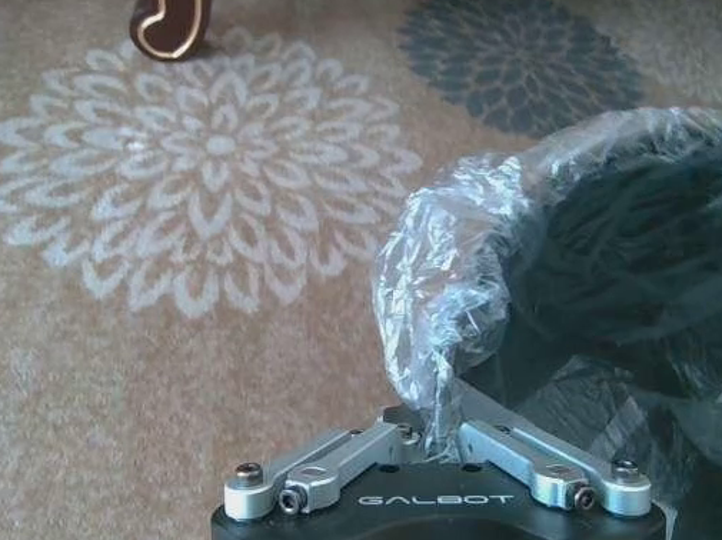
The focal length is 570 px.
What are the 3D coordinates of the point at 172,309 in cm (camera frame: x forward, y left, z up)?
(52.2, 17.2, -3.6)

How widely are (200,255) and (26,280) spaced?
0.500ft

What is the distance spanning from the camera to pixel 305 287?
55.4 centimetres

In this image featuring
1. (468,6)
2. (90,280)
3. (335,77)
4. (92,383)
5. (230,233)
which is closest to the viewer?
(92,383)

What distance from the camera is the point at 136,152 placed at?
62.5cm

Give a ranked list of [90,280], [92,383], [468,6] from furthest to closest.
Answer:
[468,6] → [90,280] → [92,383]

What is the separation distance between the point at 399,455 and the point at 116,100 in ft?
2.091

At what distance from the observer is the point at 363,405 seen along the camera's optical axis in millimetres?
493

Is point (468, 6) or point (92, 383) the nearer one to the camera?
point (92, 383)

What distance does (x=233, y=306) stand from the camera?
53.2 cm

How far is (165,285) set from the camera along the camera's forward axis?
1.757 feet

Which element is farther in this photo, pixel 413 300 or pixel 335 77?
pixel 335 77

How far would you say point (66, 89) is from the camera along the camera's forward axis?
0.667 meters

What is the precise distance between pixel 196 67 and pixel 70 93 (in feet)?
0.486

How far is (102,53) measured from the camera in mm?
711

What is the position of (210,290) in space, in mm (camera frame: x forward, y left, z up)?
(538, 141, -20)

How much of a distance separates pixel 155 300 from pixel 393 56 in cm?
48.4

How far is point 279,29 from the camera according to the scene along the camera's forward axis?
79.1 centimetres

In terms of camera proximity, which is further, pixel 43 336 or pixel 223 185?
pixel 223 185

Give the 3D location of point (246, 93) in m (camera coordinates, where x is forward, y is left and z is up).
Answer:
(0.706, 0.140, 0.217)

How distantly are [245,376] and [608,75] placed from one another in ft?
2.331

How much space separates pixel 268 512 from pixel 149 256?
18.16 inches

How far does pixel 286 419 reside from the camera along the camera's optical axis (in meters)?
0.476
